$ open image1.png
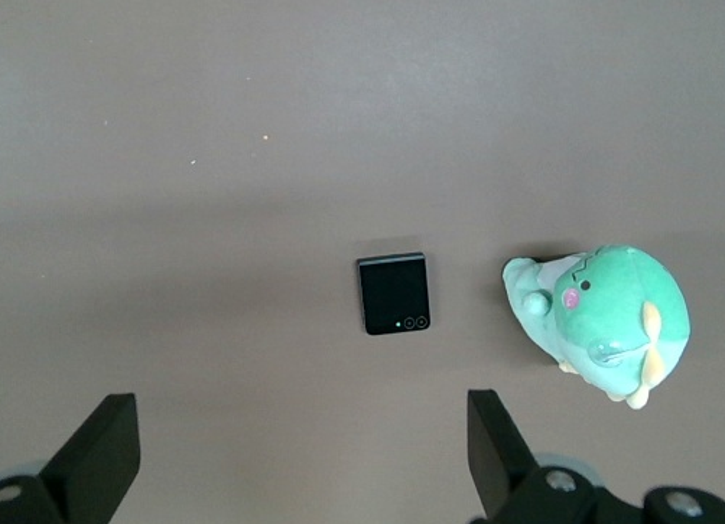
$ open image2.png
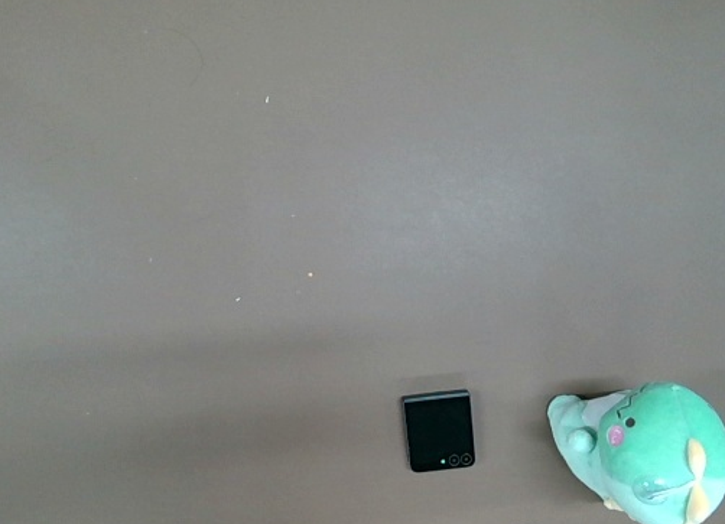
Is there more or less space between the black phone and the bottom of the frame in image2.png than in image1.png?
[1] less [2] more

1

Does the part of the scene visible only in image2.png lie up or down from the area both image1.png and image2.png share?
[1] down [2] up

2

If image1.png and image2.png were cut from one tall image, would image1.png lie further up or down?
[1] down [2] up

1

